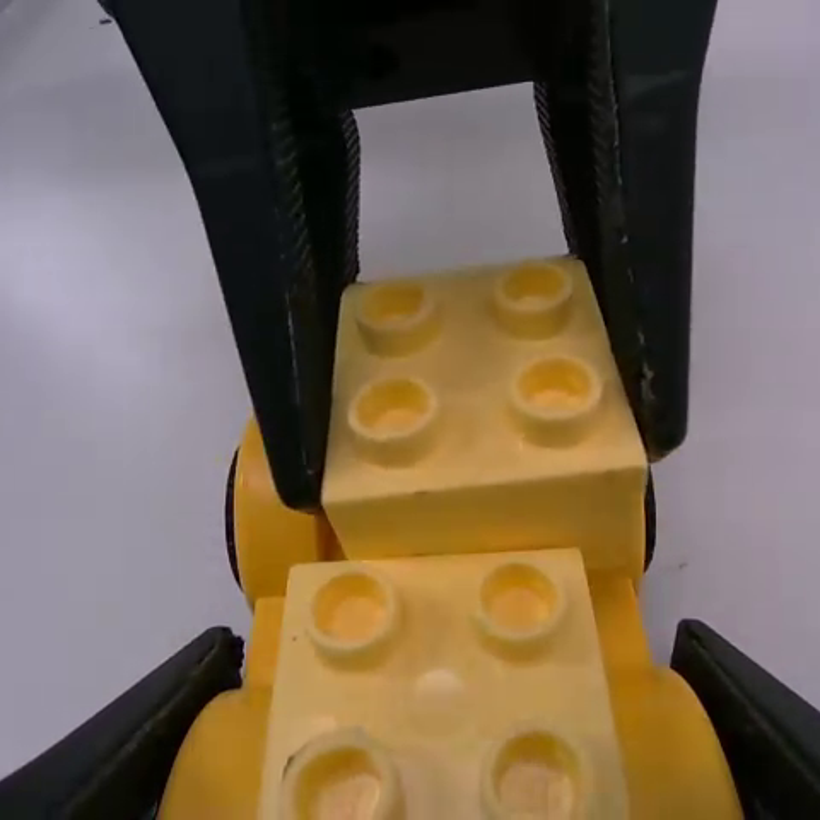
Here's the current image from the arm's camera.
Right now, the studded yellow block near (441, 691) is 1.4 in from the gripper tips.
